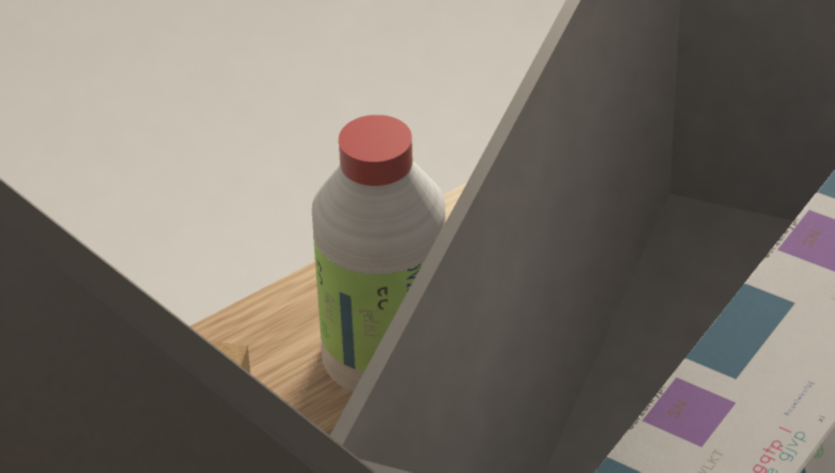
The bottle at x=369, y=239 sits 1015 mm from the camera.
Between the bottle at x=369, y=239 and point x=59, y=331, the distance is 505 mm.
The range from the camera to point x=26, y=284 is 514 mm.
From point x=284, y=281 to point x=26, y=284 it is 615 mm.
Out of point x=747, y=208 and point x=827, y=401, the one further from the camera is point x=747, y=208.
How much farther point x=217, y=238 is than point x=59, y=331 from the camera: 1559 mm.
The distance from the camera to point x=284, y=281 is 1129 mm.
